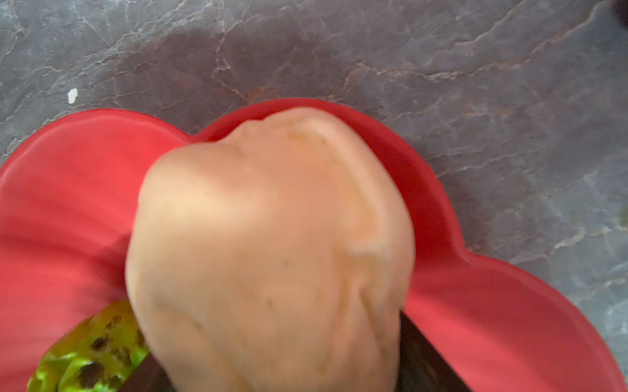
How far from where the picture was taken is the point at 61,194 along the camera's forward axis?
0.107m

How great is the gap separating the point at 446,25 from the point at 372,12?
0.033 meters

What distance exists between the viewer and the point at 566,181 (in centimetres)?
14.2

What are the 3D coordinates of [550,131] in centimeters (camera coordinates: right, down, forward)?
(10.1, -2.7, 13.9)

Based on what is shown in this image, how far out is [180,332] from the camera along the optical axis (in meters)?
0.067

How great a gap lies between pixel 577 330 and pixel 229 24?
166mm

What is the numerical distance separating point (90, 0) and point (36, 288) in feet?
0.429

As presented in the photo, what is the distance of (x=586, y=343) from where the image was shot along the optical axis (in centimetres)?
9.9

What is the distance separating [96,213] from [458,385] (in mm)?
131

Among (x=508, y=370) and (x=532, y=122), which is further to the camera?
(x=532, y=122)

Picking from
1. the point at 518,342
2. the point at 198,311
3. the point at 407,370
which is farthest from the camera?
the point at 518,342

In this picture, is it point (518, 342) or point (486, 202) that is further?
point (486, 202)

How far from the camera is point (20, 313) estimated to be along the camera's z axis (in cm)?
12.5

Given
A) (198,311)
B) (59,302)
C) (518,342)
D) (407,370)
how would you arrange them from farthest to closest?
1. (59,302)
2. (518,342)
3. (407,370)
4. (198,311)

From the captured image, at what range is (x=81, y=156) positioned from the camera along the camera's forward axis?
102 millimetres

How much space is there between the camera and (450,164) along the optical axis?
0.142 meters

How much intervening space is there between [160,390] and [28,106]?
0.527 feet

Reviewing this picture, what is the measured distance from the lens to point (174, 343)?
0.067 meters

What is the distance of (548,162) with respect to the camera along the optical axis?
141 mm

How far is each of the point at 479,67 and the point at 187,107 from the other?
136mm

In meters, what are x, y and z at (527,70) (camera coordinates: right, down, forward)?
(0.092, -0.051, 0.137)

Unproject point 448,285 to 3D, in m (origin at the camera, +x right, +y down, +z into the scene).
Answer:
(0.044, 0.027, 0.110)

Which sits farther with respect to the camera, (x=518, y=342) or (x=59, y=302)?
(x=59, y=302)
